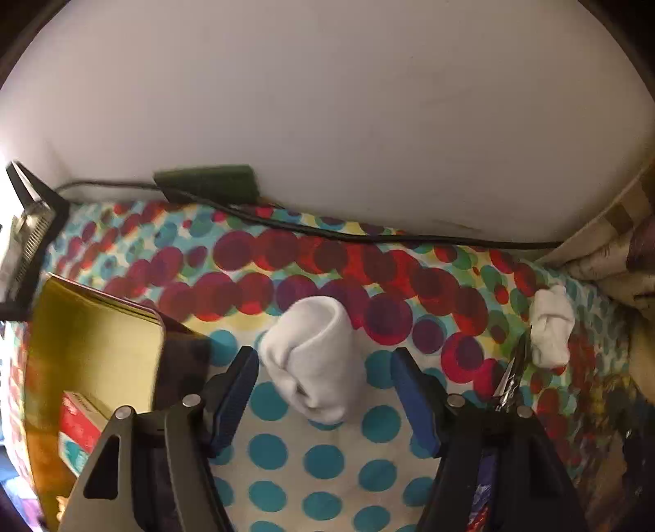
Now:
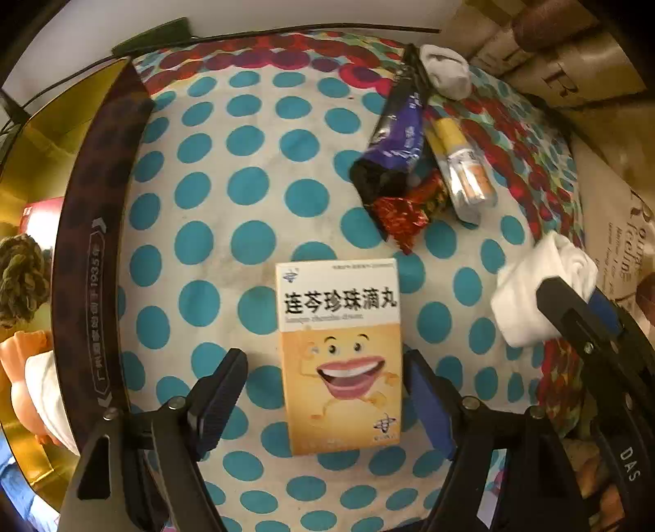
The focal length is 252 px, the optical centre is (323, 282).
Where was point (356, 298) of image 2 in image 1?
out of view
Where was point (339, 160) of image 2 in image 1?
[409, 489]
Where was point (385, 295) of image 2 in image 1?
out of view
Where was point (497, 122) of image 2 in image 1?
[573, 372]
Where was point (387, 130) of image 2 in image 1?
hidden
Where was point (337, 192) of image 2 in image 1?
[398, 515]
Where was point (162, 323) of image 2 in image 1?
out of view
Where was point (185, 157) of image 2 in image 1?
[258, 460]
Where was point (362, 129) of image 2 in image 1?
hidden
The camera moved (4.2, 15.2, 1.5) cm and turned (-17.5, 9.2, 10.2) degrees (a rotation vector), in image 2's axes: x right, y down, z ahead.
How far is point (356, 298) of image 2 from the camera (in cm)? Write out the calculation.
Same point in image 1: out of view, so can't triangulate
Depth ≈ 9.8 cm
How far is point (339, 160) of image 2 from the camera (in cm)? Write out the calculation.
Same point in image 1: (409, 489)
Lens distortion: too large to triangulate
Depth ≈ 13.6 cm
